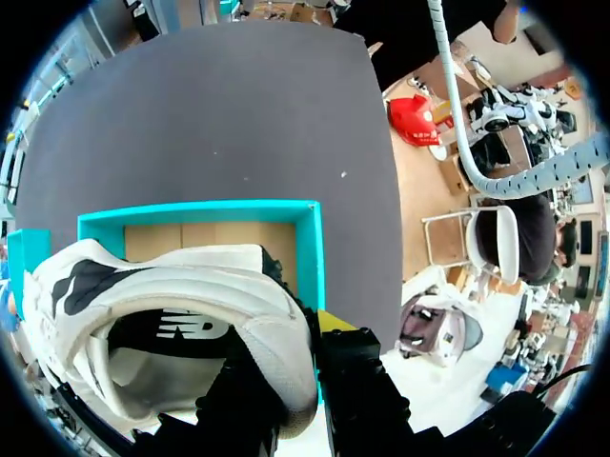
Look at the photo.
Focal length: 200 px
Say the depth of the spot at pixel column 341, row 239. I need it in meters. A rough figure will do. It's about 0.38 m away.
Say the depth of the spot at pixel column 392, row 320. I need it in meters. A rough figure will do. It's about 0.41 m away.
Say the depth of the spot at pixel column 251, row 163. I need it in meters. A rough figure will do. It's about 0.35 m away.
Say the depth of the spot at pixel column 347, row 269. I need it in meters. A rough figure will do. It's about 0.38 m away.
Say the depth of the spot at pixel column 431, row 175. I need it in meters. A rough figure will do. It's about 1.37 m away.
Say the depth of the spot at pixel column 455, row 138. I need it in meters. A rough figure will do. It's about 1.16 m away.
